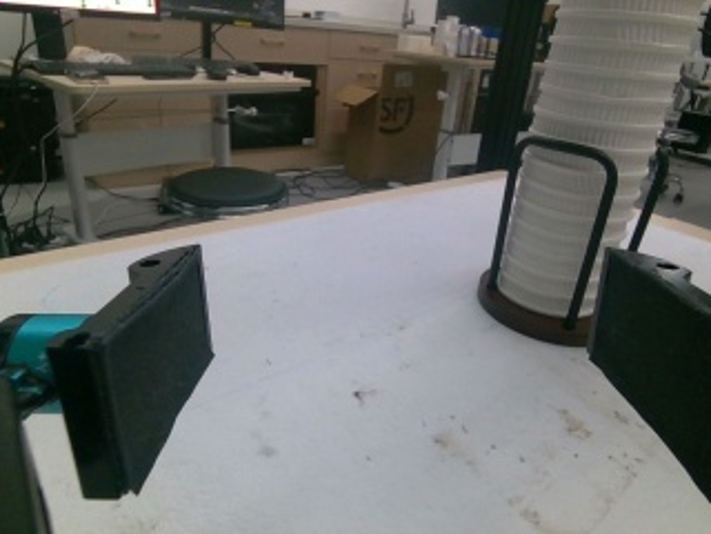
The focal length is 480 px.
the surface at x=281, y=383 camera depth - 266 mm
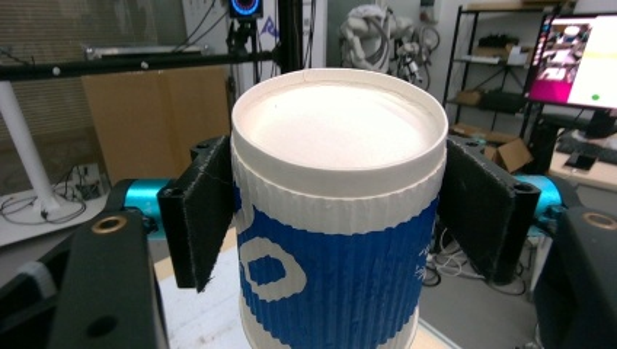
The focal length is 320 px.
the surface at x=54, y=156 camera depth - 2288 mm
